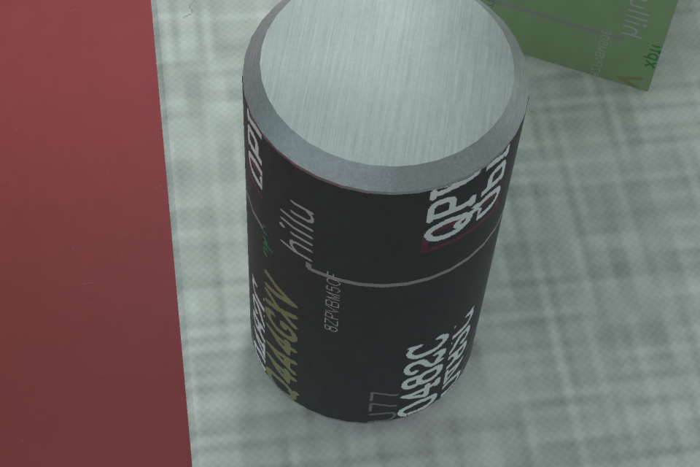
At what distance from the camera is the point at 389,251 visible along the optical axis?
33.6 centimetres

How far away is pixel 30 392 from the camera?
3.952 feet

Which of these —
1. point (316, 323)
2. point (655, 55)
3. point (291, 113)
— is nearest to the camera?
point (291, 113)

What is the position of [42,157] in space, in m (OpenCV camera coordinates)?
(-0.283, -0.070, 1.337)

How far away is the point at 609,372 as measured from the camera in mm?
428

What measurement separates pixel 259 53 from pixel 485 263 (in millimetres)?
84

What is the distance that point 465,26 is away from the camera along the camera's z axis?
0.338m

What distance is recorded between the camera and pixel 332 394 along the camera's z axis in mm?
399

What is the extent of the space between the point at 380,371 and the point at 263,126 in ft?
0.296

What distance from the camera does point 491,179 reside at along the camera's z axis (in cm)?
33.0

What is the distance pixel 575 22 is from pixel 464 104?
16.0 cm

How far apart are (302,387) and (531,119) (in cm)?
13.3

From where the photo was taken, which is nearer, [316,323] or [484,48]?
[484,48]

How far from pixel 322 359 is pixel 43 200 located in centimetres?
96.7

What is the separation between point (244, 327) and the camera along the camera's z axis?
431 millimetres

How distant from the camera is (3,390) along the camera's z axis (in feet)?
3.951

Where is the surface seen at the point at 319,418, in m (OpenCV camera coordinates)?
(-0.009, 0.053, 0.416)

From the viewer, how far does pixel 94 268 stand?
50.13 inches

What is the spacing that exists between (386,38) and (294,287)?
2.68 inches

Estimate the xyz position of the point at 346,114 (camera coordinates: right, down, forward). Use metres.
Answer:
(-0.001, -0.026, 0.322)

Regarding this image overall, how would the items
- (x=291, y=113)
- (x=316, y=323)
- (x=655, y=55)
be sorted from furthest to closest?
1. (x=655, y=55)
2. (x=316, y=323)
3. (x=291, y=113)

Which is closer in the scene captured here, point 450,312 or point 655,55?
point 450,312

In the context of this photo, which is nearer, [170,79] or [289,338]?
[289,338]
